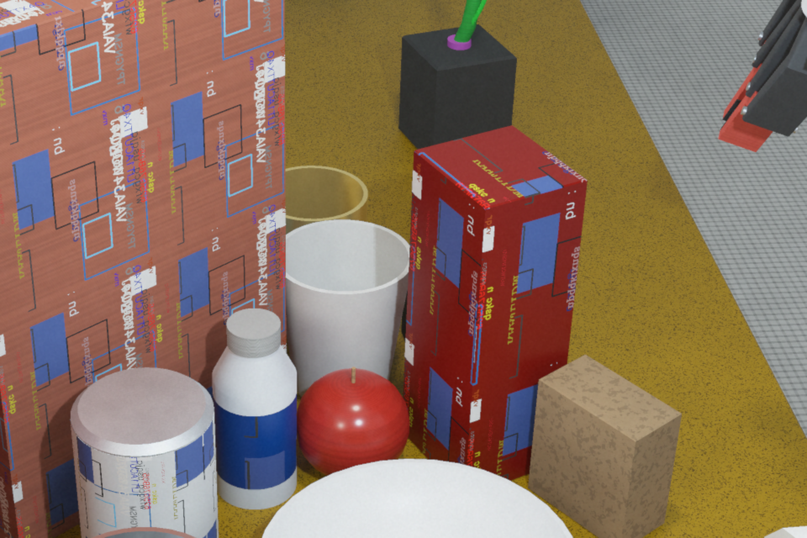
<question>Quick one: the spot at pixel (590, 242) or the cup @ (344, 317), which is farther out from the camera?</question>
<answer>The spot at pixel (590, 242)</answer>
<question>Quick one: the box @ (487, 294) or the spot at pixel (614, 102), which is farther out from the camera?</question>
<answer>The spot at pixel (614, 102)</answer>
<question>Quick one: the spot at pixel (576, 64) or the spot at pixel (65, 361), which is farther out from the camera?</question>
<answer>The spot at pixel (576, 64)</answer>
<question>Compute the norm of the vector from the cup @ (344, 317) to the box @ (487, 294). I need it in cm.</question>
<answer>12.3 centimetres</answer>
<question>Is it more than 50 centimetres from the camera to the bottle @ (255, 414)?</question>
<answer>Yes</answer>
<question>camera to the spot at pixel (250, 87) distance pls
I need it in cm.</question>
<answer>87.6 centimetres</answer>
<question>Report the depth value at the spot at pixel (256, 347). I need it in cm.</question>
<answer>88.5 centimetres</answer>
